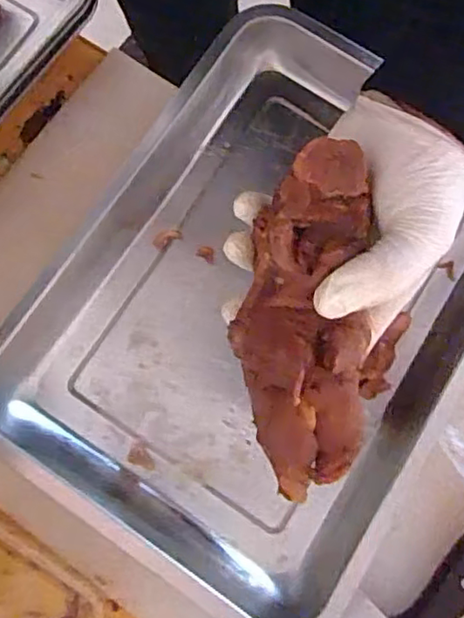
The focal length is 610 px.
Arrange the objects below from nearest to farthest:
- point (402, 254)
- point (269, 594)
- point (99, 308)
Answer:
point (402, 254) < point (269, 594) < point (99, 308)

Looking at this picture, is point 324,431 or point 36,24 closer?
point 324,431

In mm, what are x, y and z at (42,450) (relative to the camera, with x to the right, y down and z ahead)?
(-132, 96, 448)

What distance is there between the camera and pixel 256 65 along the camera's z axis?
48.7cm

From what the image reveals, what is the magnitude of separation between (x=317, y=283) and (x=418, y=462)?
200mm

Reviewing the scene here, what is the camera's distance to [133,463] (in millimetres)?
471

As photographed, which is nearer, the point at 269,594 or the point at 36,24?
the point at 269,594

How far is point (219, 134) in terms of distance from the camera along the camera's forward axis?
49.4 cm

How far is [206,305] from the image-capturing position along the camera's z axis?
1.570 ft

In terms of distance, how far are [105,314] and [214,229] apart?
0.351 feet

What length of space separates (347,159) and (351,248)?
0.044 meters

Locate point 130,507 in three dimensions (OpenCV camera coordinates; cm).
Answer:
(-7.0, 13.5, 45.0)

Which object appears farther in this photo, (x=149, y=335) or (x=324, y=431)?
(x=149, y=335)

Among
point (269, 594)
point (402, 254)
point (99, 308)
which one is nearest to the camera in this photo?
point (402, 254)

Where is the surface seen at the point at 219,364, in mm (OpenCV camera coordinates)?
(-9, 40, 466)

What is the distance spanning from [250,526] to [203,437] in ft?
0.233

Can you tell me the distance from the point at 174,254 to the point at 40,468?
7.05 inches

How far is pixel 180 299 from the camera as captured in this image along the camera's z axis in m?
0.482

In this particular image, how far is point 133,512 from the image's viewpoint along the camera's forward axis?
0.447m

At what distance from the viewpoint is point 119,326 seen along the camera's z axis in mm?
481

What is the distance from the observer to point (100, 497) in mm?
447

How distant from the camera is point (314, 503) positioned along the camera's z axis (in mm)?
457

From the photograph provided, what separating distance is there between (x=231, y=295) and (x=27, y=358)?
156 millimetres
